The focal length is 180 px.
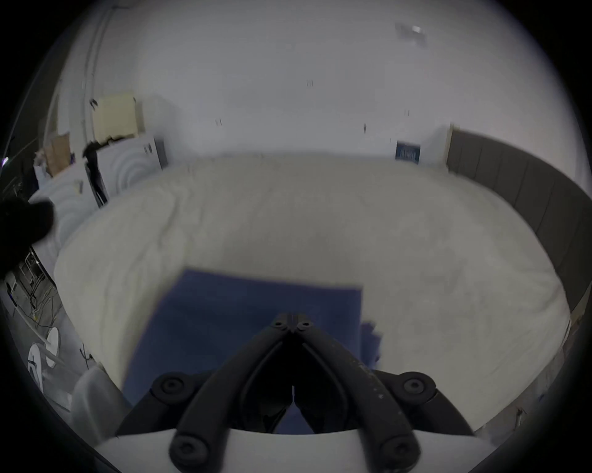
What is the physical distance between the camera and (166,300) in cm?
18.2

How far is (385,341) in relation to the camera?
0.476ft

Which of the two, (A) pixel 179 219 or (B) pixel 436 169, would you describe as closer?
(A) pixel 179 219

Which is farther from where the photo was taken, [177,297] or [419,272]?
[419,272]

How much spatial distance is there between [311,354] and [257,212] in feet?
1.019

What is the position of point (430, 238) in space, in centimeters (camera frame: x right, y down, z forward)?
(25.1, 0.3, 26.5)

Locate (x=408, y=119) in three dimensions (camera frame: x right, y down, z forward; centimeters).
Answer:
(70.0, -73.1, 78.1)

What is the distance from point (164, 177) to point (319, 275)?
0.910 metres

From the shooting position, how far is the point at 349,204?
0.369 meters

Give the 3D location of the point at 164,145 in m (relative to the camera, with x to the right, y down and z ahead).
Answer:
(-1.156, -0.805, 1.118)

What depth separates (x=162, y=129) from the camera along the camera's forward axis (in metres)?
1.028

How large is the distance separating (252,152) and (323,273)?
1.122 m

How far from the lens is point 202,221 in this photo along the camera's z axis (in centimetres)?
32.5

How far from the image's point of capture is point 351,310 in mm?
176

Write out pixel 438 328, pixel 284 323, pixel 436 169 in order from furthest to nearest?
pixel 436 169 > pixel 438 328 > pixel 284 323

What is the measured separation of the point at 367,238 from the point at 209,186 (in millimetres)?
475

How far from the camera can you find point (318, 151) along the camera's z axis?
1023mm

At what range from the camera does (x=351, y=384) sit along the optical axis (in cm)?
4.4

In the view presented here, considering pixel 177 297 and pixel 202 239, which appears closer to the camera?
pixel 177 297

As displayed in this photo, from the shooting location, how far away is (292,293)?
7.75 inches

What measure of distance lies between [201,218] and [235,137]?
3.228ft

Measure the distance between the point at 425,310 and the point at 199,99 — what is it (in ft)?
5.106

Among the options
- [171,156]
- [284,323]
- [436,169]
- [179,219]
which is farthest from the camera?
[171,156]
